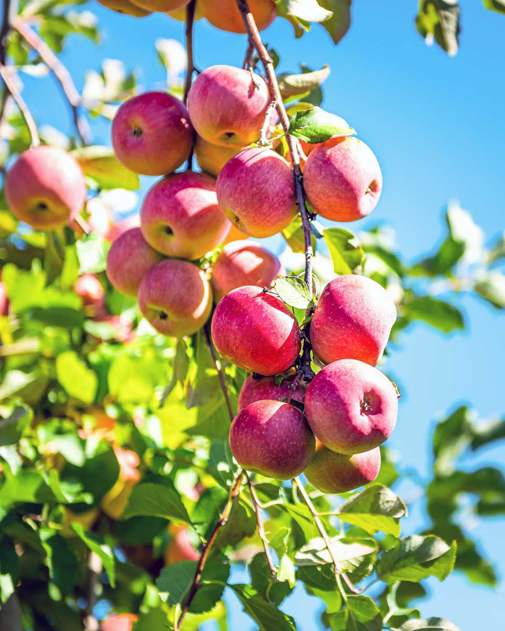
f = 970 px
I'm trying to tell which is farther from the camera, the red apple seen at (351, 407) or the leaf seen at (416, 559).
the leaf
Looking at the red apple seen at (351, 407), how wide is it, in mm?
about 66mm
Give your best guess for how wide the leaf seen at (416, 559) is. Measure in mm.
about 37mm
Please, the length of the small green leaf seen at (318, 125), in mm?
about 52mm
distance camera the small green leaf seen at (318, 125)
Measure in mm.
about 775mm
